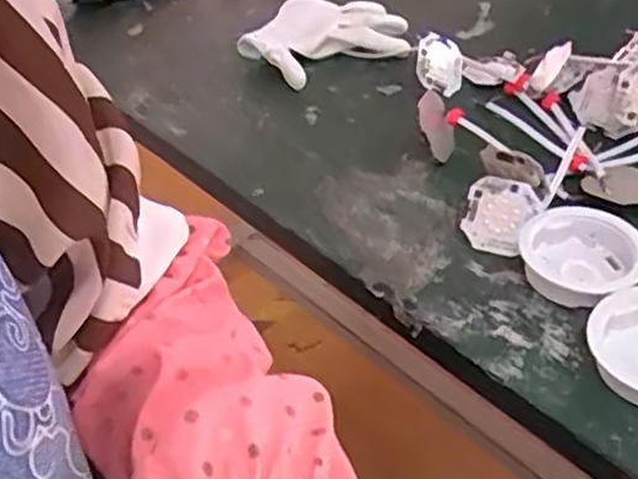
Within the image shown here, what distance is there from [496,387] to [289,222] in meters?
0.182

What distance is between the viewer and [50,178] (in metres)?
0.248

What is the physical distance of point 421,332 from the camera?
436mm

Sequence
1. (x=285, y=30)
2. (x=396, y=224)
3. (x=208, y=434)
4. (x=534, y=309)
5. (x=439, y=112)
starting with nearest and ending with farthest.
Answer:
(x=208, y=434) → (x=534, y=309) → (x=396, y=224) → (x=439, y=112) → (x=285, y=30)

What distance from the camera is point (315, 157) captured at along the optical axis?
1.857ft

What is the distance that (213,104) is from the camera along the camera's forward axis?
638mm

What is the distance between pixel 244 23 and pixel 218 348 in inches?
21.58

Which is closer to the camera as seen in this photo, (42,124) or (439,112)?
(42,124)

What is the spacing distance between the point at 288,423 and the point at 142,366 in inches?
2.78

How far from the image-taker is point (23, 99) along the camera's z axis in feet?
0.761

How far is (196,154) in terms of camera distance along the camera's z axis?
579mm

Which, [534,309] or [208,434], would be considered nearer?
[208,434]

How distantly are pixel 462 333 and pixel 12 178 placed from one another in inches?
10.48

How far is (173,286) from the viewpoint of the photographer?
324 millimetres

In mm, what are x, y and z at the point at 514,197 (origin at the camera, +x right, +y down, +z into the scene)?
(125, -27, 474)

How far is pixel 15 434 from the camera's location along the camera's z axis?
217 millimetres

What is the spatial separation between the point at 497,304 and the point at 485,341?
0.030m

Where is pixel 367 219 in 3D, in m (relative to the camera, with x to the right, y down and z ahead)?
(0.033, -0.013, 0.505)

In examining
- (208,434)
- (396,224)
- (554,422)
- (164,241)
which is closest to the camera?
(208,434)

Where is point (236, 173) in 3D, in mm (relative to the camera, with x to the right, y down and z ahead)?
(-61, -49, 556)

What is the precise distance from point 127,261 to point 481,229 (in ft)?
0.815

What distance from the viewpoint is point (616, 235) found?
0.452 metres

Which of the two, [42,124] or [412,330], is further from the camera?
[412,330]
